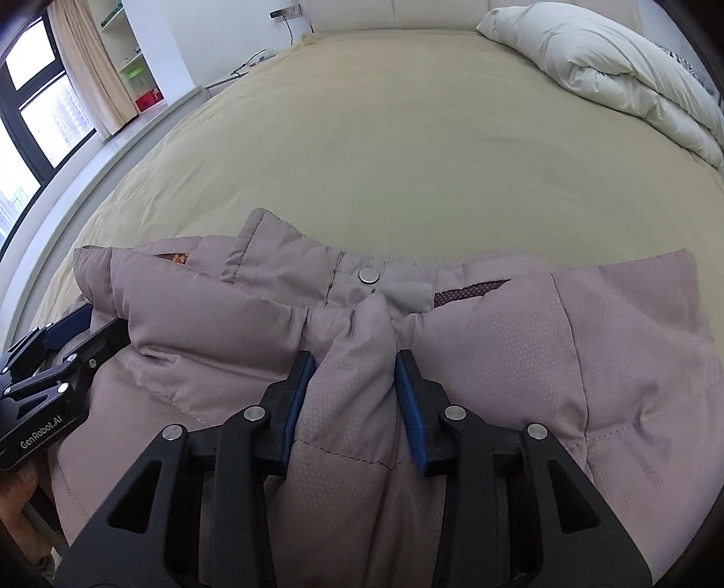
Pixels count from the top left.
- est. distance the bed near (407, 149) to the snap button near (368, 275): 13.1 centimetres
- the bed near (407, 149) range from camera: 20.1 centimetres
- Euclidean distance the surface at (385, 287) to the surface at (551, 407): 8.8 centimetres
- the surface at (225, 364) vs the surface at (551, 407) farther: the surface at (225, 364)
- direct distance the surface at (485, 202)–the surface at (316, 72): 46.2 centimetres
